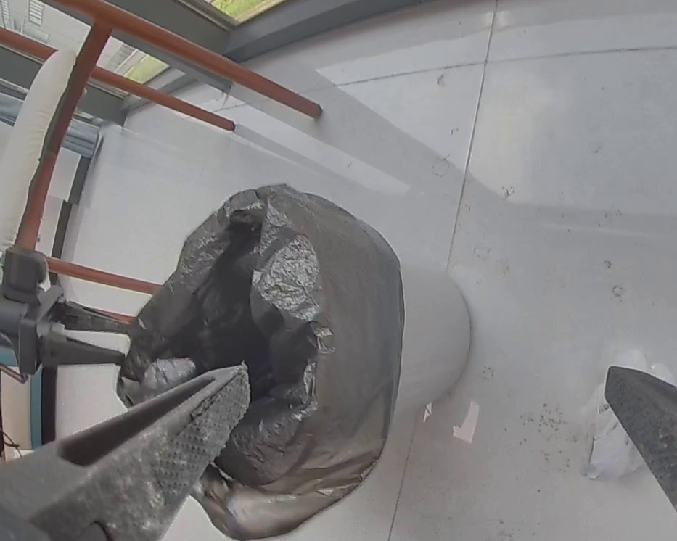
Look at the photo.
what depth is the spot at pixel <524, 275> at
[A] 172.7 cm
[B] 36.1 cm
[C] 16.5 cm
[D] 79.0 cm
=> [B] 36.1 cm
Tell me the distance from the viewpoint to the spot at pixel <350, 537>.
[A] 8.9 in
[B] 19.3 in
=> [B] 19.3 in
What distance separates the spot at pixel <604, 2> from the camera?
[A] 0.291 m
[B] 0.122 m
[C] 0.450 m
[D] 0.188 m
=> [A] 0.291 m
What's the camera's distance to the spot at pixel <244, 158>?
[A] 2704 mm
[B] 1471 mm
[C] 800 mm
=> [C] 800 mm
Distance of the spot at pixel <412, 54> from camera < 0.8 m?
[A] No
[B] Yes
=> [B] Yes
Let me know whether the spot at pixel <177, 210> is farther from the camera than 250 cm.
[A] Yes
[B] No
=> [B] No
